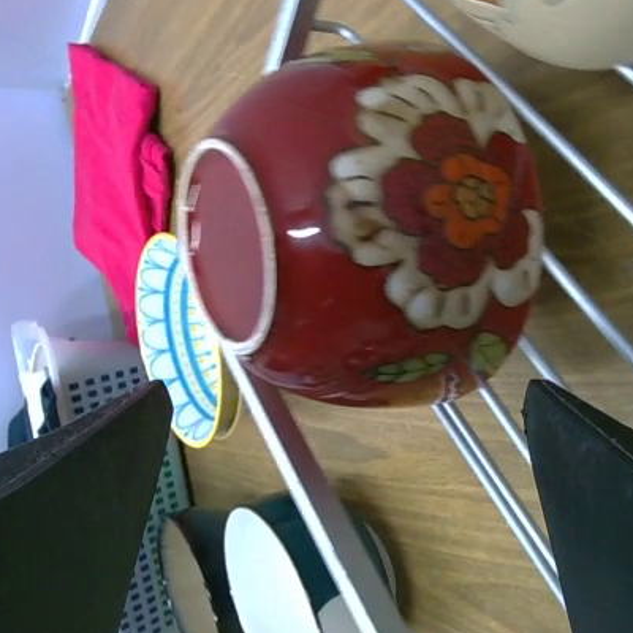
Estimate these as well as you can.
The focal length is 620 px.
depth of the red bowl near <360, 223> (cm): 14.3
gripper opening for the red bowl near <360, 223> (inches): 4.1
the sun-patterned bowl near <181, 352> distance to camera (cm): 40.3
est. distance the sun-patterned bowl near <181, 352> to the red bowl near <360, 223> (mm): 290
